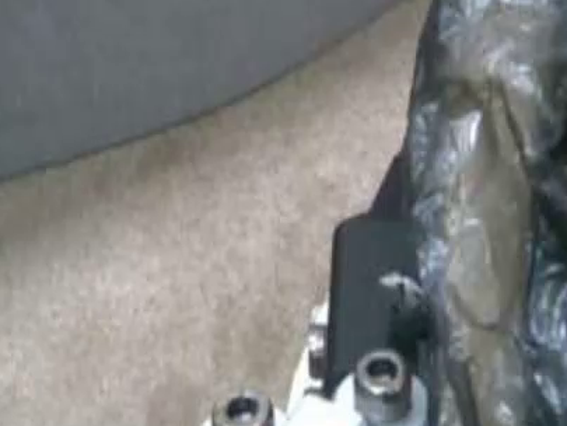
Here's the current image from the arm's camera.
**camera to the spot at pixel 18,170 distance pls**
57 centimeters

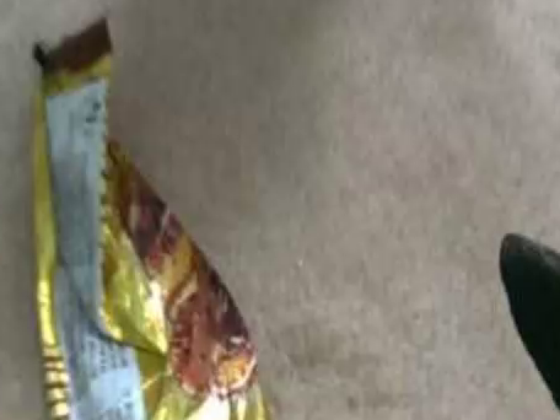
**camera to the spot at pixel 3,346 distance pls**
21 centimeters

